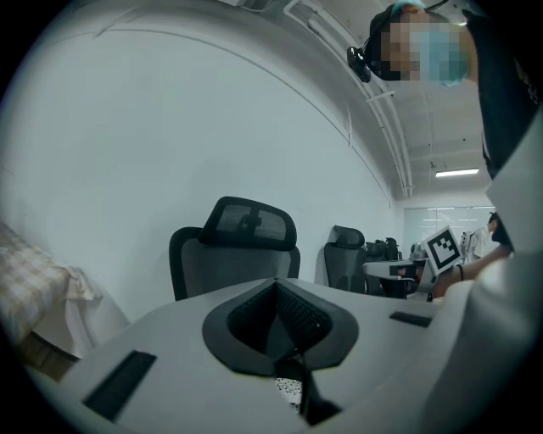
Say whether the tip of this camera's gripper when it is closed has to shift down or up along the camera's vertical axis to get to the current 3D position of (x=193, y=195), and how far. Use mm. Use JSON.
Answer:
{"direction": "up", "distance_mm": 131}

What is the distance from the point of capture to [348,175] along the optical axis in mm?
1132

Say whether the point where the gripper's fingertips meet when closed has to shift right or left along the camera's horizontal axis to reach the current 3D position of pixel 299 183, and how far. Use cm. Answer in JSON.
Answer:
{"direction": "right", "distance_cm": 15.4}

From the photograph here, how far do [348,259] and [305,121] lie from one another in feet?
3.594

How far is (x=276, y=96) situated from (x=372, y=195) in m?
1.771

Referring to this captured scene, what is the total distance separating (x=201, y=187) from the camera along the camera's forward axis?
1.496 feet

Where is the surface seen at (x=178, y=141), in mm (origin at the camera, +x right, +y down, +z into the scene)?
(-373, -296, 398)

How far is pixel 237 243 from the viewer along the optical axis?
44.7 centimetres

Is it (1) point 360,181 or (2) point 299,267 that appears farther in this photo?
(1) point 360,181

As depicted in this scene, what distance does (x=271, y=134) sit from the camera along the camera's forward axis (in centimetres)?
64.3

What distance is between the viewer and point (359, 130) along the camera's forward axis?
149.5 centimetres

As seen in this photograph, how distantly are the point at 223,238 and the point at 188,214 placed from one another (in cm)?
17.0

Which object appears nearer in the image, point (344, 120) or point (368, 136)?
point (344, 120)

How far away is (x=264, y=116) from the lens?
24.42 inches

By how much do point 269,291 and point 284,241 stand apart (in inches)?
16.19

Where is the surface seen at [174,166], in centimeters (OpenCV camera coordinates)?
(-37.0, -18.5, 39.6)

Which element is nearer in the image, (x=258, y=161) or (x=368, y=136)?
(x=258, y=161)

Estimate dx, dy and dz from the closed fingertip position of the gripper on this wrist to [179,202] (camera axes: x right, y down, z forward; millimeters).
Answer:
(-351, -103, 300)

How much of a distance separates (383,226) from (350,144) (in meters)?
1.682

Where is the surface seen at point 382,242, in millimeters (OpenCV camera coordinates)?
(1733, 433, 1653)

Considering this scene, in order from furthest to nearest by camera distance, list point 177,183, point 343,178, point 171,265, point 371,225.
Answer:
point 371,225
point 343,178
point 177,183
point 171,265

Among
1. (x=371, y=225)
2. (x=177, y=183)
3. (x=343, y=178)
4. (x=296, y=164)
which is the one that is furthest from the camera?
(x=371, y=225)

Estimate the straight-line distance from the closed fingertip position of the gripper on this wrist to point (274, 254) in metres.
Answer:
0.431

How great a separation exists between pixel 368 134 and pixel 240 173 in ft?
8.318

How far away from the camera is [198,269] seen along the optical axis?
0.356 meters

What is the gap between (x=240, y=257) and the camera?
448 millimetres

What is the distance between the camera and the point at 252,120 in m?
0.580
